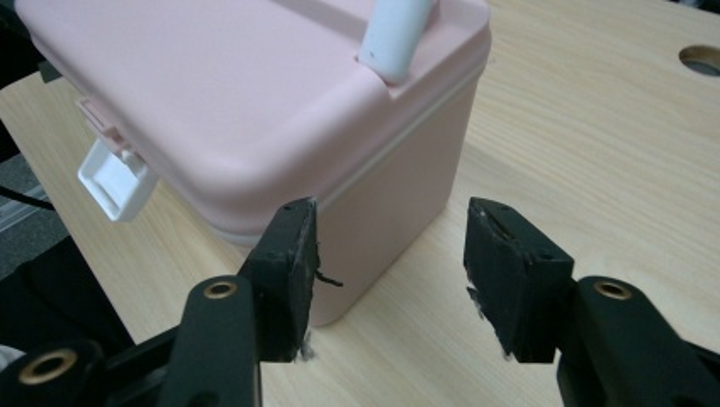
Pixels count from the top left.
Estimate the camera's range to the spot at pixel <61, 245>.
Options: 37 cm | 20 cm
37 cm
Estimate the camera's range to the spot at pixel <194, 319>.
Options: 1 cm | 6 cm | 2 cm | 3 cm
6 cm
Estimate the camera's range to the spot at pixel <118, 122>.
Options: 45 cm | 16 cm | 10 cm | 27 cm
16 cm
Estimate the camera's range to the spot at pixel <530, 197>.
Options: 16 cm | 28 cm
28 cm
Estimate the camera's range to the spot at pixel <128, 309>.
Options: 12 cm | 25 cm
25 cm
